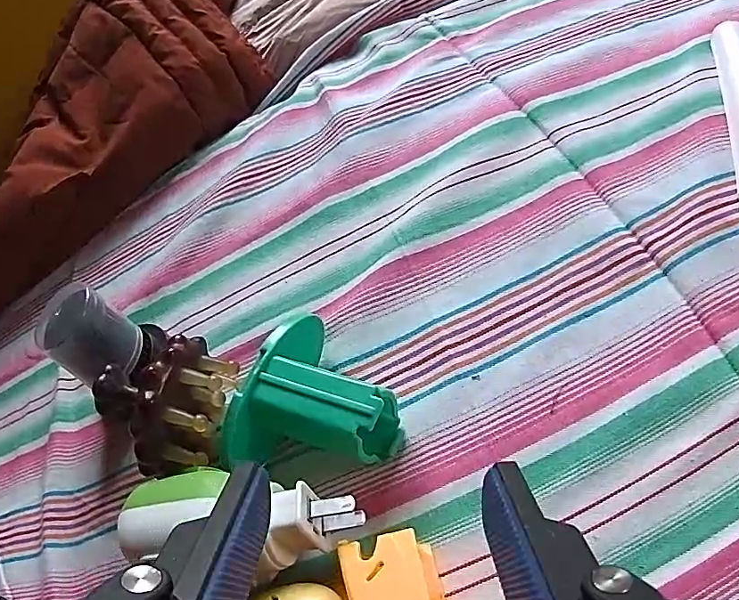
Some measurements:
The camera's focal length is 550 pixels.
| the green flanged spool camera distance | 19.2 cm |
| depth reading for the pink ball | pink ball not visible |
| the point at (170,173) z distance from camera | 37.2 cm |
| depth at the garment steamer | no garment steamer visible |
